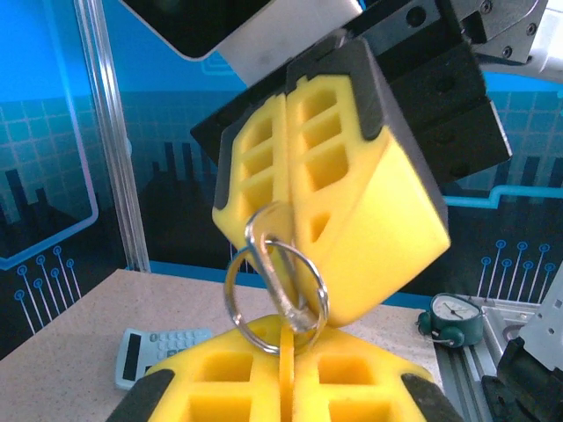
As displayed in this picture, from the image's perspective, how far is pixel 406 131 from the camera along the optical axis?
0.090m

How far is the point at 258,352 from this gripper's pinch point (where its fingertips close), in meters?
0.023

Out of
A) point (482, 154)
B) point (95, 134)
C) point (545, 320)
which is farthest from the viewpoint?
point (95, 134)

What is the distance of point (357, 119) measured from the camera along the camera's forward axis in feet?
0.251

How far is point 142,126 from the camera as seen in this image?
2.445 ft

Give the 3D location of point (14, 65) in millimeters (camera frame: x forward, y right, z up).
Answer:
(554, -436, 237)

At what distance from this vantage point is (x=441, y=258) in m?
0.685

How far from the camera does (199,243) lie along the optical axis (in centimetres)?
82.7

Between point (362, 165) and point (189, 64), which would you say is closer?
point (362, 165)

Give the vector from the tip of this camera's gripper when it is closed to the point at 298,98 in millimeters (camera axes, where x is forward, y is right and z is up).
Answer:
(2, 4, 65)

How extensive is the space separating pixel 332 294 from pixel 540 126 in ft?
2.194

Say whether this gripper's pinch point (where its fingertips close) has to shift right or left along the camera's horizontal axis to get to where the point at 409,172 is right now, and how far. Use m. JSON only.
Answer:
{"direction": "right", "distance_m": 0.025}

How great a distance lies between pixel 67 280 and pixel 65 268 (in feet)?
0.089

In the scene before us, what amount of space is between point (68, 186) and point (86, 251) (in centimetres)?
14.7

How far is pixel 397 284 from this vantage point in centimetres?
7.3

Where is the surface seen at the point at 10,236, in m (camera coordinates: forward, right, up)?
(0.569, -0.456, -0.043)

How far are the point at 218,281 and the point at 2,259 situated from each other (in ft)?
1.319

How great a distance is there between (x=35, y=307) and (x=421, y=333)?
27.67 inches

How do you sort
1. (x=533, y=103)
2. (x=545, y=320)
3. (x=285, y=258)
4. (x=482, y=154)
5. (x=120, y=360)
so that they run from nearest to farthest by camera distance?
(x=285, y=258), (x=482, y=154), (x=545, y=320), (x=120, y=360), (x=533, y=103)

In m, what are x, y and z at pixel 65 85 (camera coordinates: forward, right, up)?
(0.646, -0.412, 0.238)

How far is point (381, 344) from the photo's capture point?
1.918 feet

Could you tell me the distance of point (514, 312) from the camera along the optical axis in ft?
2.122

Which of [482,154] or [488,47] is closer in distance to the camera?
[482,154]

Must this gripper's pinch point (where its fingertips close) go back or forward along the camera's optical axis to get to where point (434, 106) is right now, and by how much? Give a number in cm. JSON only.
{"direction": "forward", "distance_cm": 2.3}

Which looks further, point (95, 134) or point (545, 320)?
point (95, 134)

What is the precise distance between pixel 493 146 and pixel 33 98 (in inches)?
28.02

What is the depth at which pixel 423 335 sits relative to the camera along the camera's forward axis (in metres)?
0.602
